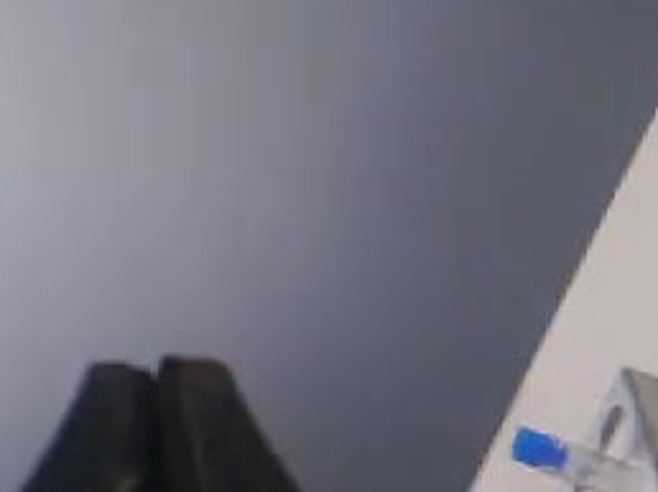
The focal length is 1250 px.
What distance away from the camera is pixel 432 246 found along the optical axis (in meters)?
0.898

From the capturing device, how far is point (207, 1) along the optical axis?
79.6 centimetres

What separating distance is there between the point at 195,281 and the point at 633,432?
51.8 cm

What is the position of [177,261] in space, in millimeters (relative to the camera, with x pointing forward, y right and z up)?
(902, -108, -12)

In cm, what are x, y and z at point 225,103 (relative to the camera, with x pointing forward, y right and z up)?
(83.6, -6.8, 9.5)

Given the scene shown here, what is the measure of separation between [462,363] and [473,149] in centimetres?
17.8

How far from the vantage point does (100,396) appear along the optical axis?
107 mm

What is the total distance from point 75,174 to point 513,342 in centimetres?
35.3

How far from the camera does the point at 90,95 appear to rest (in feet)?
2.717

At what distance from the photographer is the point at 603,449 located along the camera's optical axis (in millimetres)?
451

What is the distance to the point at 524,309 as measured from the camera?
3.038ft

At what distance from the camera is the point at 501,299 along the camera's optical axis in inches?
36.31

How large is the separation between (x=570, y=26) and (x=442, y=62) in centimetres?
8.1

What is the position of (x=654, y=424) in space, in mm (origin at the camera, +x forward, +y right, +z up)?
(433, 103, -56)

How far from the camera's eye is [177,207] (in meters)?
0.878

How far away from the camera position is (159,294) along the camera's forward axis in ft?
3.008
